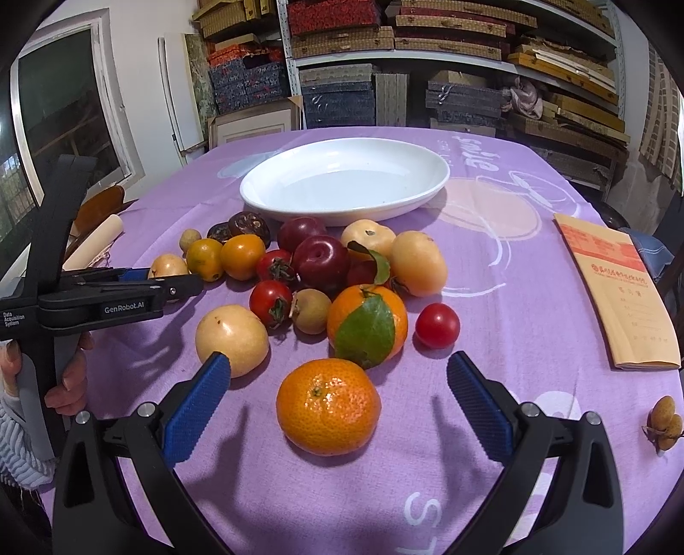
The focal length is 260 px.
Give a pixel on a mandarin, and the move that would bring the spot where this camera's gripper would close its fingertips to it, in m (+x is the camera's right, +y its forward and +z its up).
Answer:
(328,405), offset (-0.005, -0.033, -0.013)

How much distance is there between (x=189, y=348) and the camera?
0.550ft

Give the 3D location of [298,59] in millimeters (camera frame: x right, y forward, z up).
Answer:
(-212, 1007, 1182)

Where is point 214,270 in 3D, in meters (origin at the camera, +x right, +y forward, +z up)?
(-0.104, 0.204, 0.010)

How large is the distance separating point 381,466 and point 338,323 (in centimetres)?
7.8

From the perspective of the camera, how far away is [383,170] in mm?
342

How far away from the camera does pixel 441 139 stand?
50.2cm

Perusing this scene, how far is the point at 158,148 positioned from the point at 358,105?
114.5 cm

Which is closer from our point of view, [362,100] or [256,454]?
[256,454]

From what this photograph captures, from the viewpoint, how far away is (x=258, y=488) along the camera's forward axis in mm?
99

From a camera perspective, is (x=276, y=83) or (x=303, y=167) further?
(x=276, y=83)

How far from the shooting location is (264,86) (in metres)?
1.196

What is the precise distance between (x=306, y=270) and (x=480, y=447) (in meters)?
0.151

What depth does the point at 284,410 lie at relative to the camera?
10.1 centimetres

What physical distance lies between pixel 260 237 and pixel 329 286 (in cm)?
9.7

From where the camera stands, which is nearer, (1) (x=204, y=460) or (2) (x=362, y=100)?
(1) (x=204, y=460)

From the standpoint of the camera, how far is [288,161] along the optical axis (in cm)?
36.6

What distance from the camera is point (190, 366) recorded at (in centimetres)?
15.6
